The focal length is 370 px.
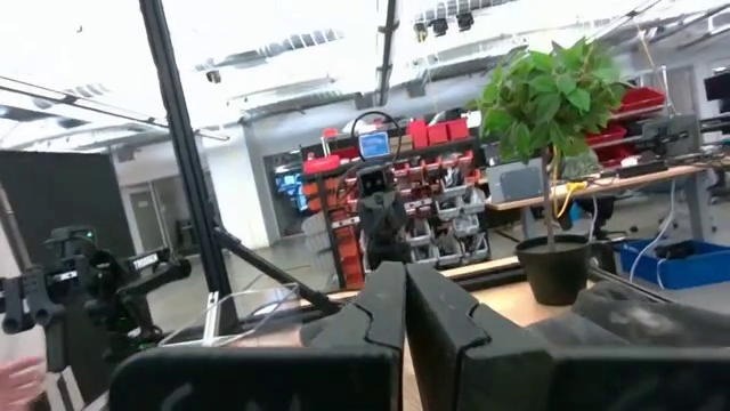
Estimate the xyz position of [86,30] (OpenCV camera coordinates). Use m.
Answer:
(-2.461, -1.554, 3.207)

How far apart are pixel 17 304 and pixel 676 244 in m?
3.304

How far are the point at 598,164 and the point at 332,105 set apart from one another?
10.768 feet

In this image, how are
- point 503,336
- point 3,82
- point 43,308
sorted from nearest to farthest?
point 503,336, point 43,308, point 3,82

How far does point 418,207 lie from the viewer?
8.023 ft

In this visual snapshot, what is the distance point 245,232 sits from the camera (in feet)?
16.371

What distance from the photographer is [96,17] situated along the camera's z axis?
3.134 m

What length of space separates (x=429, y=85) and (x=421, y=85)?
0.104 metres

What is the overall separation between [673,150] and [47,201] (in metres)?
4.388

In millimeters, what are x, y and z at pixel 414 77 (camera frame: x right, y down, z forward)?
(621, -1701, 4811)

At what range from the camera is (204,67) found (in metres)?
4.148

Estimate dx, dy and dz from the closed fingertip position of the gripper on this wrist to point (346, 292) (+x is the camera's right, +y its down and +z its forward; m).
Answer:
(-0.060, 0.185, 0.776)

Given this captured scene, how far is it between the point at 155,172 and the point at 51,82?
132.0 cm

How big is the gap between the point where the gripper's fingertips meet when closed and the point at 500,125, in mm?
536

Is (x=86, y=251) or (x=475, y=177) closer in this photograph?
(x=86, y=251)

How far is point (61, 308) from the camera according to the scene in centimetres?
60.0

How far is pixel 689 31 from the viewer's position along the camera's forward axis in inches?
175.28

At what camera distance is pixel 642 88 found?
13.809ft

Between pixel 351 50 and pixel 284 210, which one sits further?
pixel 284 210

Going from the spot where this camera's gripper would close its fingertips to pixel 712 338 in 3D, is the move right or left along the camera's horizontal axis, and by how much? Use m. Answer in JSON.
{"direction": "right", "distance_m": 0.362}

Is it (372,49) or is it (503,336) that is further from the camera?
(372,49)

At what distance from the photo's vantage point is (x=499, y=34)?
4.295 meters

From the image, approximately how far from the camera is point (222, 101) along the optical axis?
4.630m

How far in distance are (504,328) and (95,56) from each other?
4532 millimetres

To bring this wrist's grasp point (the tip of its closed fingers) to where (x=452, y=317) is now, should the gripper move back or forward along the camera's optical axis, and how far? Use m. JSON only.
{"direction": "back", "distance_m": 0.040}

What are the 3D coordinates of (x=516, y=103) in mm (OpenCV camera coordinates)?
(230, -161, 567)

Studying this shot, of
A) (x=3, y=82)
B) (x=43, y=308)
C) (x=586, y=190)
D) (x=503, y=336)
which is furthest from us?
(x=3, y=82)
